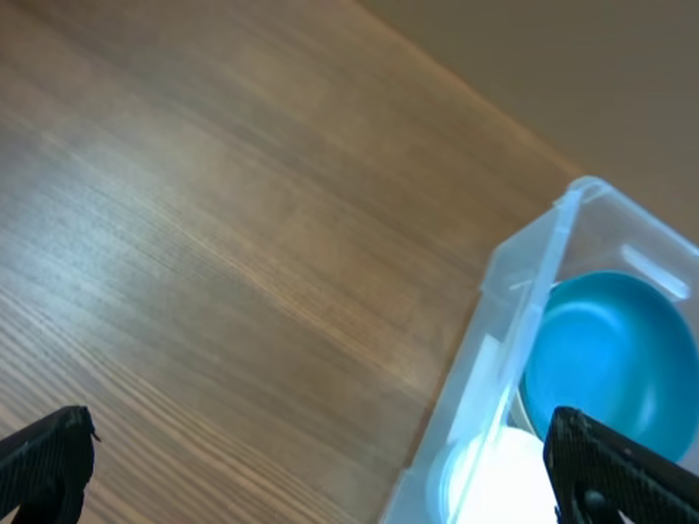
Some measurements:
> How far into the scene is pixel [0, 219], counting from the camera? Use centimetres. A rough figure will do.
39 cm
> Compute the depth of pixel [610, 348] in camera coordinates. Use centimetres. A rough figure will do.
51 cm
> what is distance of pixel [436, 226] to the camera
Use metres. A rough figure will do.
0.53 m
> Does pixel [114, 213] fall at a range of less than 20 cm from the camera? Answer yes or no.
no
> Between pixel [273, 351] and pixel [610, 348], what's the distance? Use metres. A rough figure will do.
0.36 m
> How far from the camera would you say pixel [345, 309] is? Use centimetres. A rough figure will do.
47 cm
